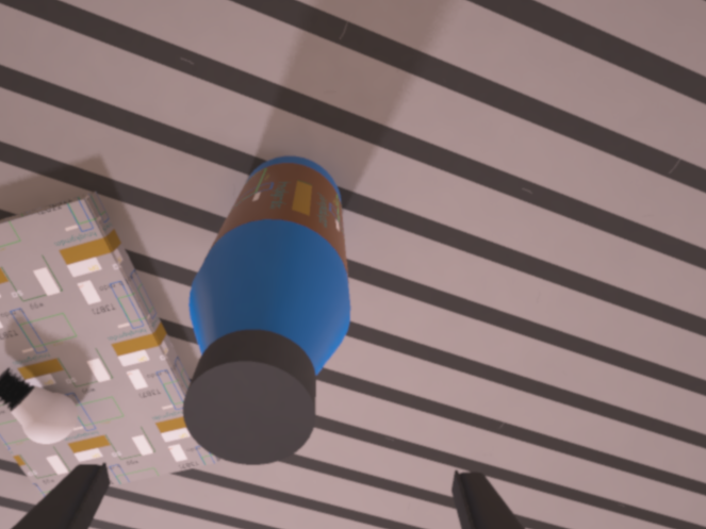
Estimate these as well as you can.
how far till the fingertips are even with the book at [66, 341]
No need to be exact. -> 6 in
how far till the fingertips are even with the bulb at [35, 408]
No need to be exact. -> 5 in
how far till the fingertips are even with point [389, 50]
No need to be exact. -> 6 in
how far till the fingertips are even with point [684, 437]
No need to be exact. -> 6 in
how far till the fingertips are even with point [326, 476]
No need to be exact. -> 6 in
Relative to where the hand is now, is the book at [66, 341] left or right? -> left
